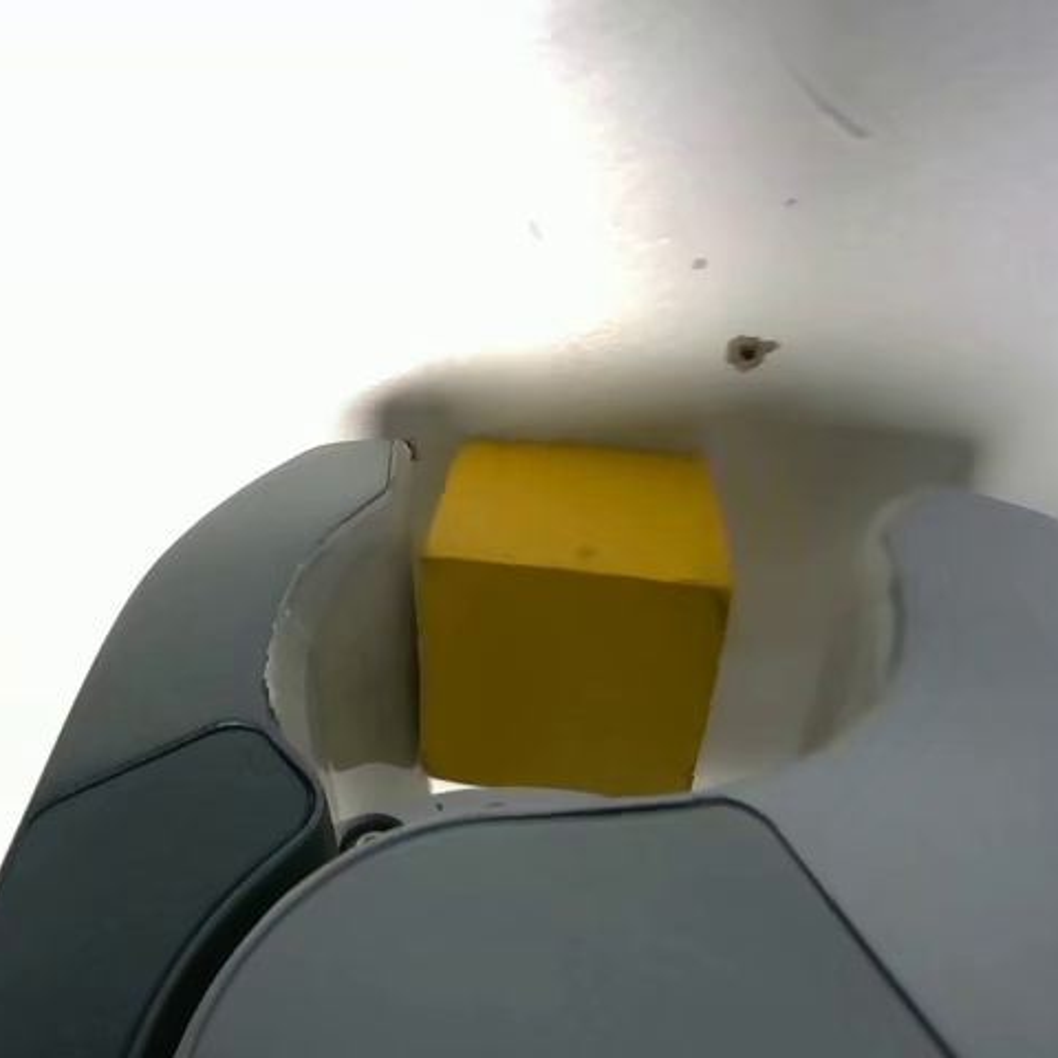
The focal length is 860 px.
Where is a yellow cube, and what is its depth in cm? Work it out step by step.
Location: (574, 574)
Endpoints: (421, 606), (722, 630)
Size in the image = √((722 - 421)² + (630 - 606)²) = 302 px
Physical size ≈ 3.9 cm
Distance from the camera = focal length · physical size / size in the image = 860 · 3.9 / 302 = 11.1 cm
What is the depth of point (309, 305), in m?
0.141
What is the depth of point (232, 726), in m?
0.075
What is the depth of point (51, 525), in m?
0.174
